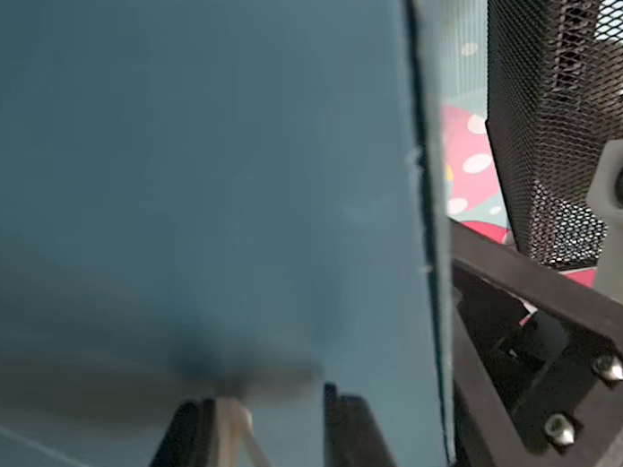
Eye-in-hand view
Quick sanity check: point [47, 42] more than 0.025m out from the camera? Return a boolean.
true
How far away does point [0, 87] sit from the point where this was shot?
0.046m
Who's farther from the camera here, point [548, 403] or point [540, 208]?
point [540, 208]
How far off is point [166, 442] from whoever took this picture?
0.088m
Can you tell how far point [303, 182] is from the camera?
0.064m
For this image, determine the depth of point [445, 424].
0.145m
